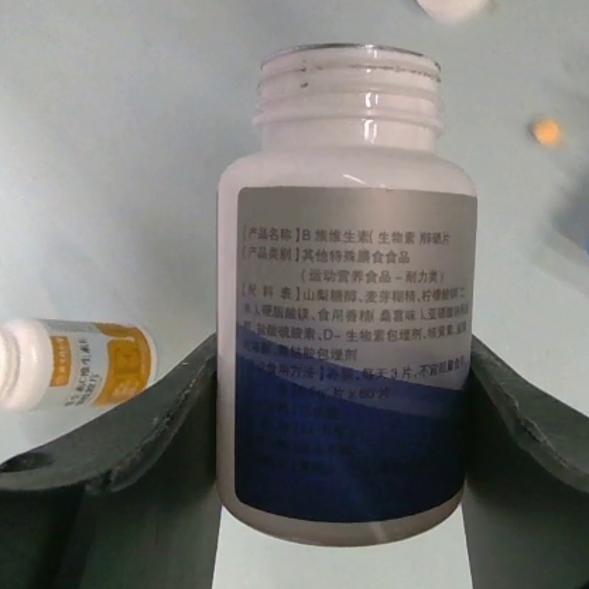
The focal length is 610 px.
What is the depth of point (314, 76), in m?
0.10
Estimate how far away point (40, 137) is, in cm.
47.9
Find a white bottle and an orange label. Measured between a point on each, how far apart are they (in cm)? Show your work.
White bottle: pixel (345, 204), depth ≈ 9.9 cm
Orange label: pixel (62, 355), depth ≈ 32.2 cm
Gap in the image plane ≈ 16.4 cm
Depth gap = 32.2 - 9.9 = 22.3 cm
Distance = √(gap in the image plane² + depth gap²) = √(16.4² + 22.3²) = 27.7 cm
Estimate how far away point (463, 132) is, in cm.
29.2
